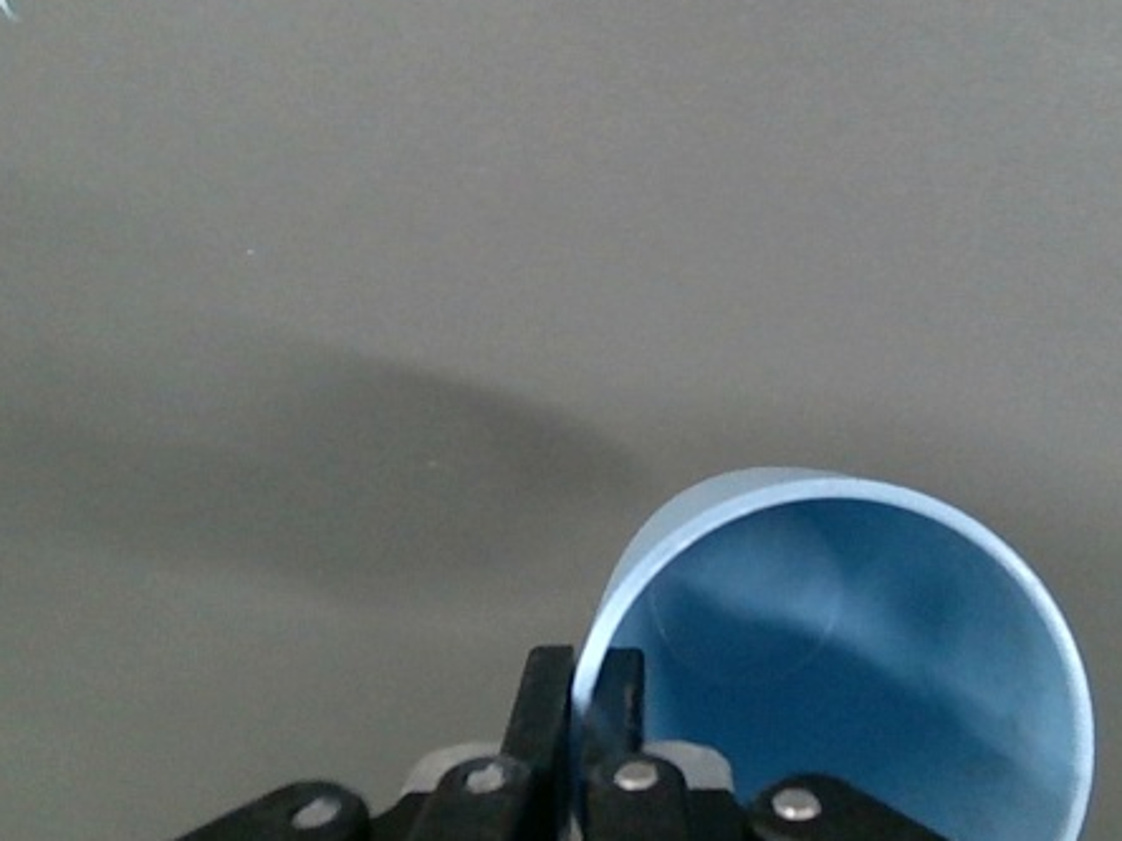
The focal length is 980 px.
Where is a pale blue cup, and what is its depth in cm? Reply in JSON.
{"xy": [830, 625], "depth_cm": 23.0}
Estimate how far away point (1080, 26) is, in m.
0.292
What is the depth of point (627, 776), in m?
0.119
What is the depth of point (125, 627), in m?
0.323
